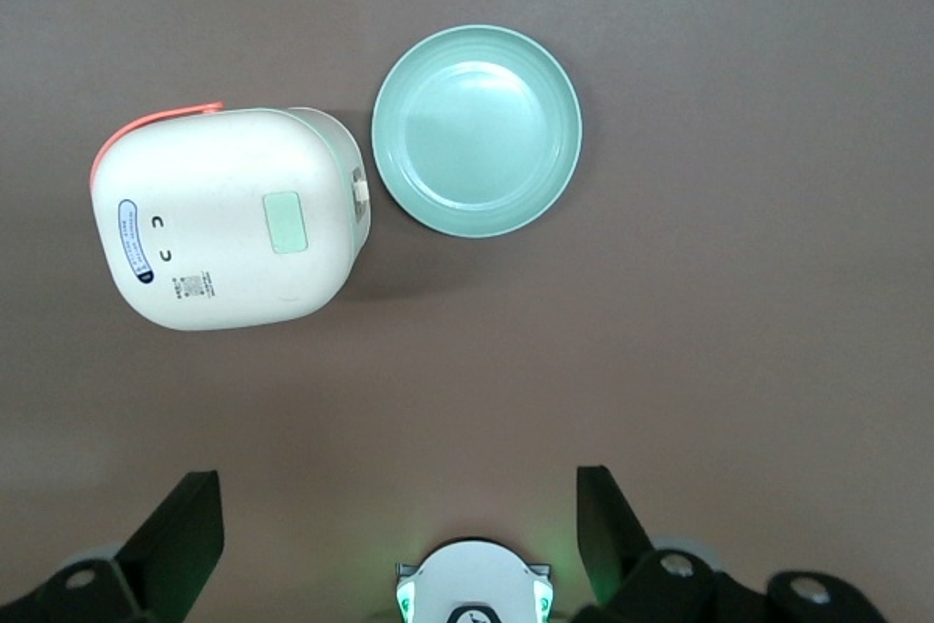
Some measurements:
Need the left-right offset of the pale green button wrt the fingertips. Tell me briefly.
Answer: Approximately 10.6 cm left.
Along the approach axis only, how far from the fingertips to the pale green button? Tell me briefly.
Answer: It's 28.1 cm.
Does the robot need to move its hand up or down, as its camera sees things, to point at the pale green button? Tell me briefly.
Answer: Camera frame says up.
